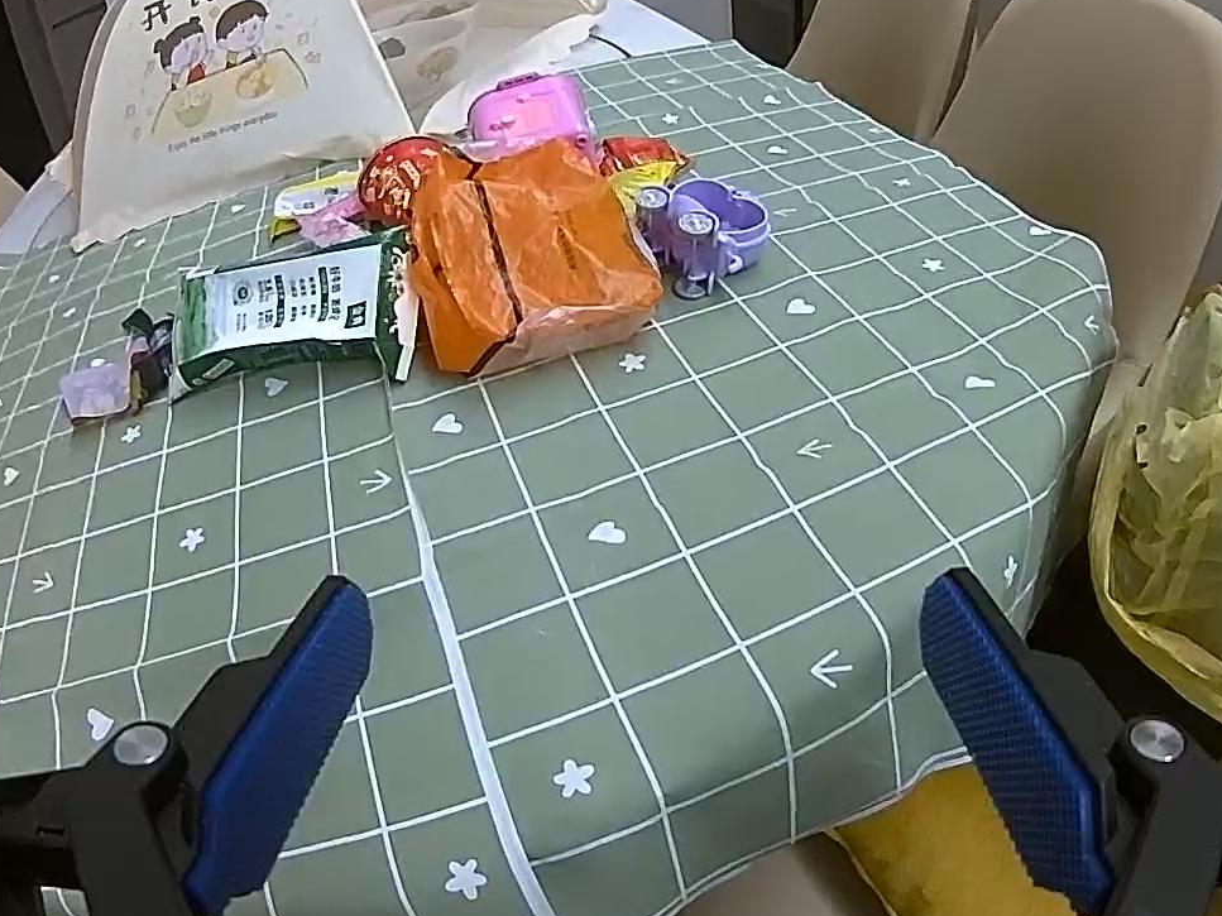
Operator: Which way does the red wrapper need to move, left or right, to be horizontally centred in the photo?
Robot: Right.
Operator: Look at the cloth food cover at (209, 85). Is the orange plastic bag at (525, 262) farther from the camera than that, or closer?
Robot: Closer.
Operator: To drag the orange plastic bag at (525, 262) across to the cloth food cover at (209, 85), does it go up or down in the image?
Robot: Up.
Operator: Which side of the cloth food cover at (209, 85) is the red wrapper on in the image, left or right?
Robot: Right.
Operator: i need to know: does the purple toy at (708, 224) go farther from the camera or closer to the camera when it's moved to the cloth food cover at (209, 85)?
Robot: Farther.
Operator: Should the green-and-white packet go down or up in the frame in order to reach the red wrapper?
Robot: Up.
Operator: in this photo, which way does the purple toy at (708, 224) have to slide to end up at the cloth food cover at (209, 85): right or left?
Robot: Left.
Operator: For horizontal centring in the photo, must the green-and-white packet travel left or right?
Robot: Right.
